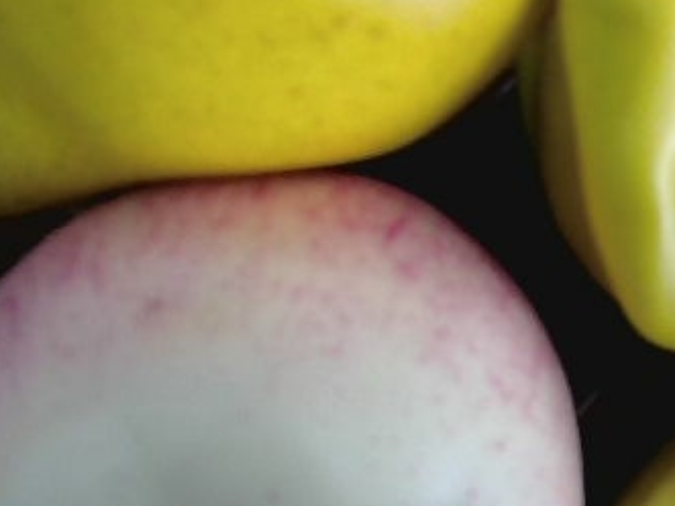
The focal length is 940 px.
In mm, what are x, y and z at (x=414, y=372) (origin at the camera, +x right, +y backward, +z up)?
(7, -89, -11)

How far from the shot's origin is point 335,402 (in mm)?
86

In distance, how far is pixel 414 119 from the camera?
3.74 inches

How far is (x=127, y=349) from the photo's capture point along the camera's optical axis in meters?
0.087

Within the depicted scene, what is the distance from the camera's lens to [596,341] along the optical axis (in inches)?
5.64

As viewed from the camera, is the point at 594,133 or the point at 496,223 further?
the point at 496,223

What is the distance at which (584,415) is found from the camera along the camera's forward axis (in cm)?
14.5

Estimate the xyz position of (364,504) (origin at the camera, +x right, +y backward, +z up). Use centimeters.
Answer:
(0.2, -8.4, -2.3)

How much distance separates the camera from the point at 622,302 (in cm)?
10.3

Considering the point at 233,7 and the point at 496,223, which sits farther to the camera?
the point at 496,223

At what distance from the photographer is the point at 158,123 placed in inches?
3.52

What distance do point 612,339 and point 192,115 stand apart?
0.082 metres

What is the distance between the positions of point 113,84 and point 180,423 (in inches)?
1.20

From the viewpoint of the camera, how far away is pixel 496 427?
0.300ft

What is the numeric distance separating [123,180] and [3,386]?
0.025 metres

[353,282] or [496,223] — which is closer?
[353,282]

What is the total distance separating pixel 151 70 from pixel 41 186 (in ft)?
0.093

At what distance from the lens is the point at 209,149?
0.092m

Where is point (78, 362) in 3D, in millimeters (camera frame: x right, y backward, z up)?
(-24, -88, -10)
